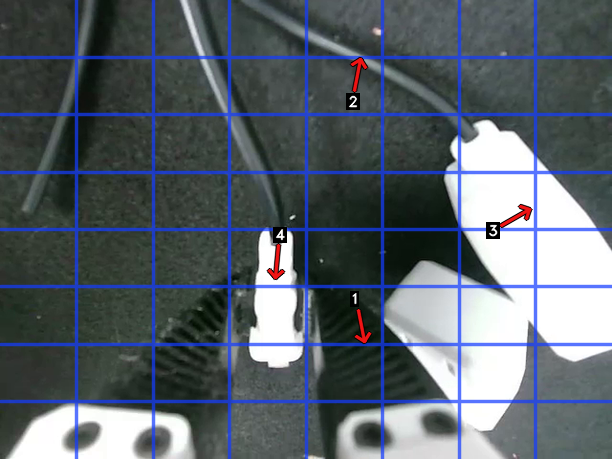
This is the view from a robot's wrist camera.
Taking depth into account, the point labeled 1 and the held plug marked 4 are 0.027 m apart.
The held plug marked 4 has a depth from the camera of 0.109 m.
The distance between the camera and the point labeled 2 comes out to 0.092 m.
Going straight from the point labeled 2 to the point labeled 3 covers 0.046 m.
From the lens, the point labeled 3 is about 0.085 m away.
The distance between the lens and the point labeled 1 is 0.098 m.
